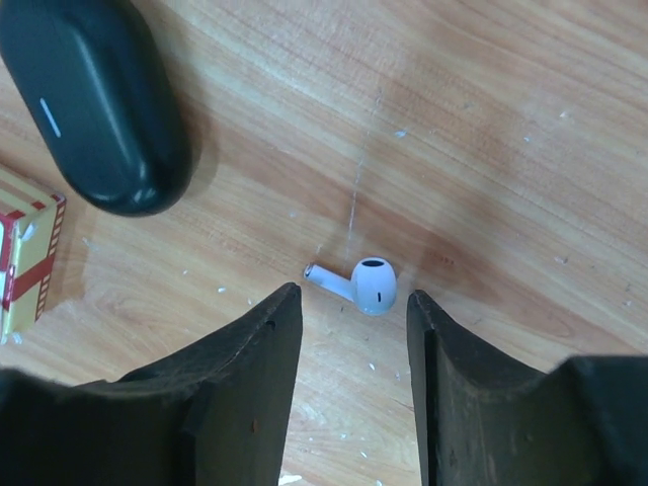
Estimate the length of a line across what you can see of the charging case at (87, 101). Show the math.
Real size: about 3.7 cm
Edges: (38, 126), (162, 64)
Apparent size = sqrt((162 - 38)^2 + (126 - 64)^2) = 139 px
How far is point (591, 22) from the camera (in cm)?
10.5
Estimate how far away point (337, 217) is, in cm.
14.1
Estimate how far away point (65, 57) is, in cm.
10.7
